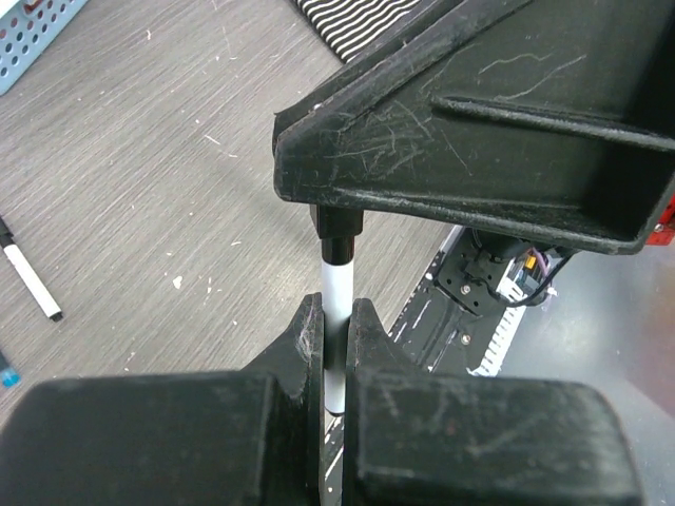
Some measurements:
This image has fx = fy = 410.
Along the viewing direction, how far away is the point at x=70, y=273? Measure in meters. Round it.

0.34

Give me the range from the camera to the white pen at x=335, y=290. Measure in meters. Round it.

0.12

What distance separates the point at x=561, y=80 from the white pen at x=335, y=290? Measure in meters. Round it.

0.07

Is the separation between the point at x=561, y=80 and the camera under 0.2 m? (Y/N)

Y

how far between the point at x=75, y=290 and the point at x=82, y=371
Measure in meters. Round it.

0.07

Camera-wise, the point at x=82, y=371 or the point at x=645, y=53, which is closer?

point at x=645, y=53

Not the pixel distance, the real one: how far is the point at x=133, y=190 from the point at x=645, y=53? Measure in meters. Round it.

0.39

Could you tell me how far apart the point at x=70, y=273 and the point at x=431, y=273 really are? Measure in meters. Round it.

0.35

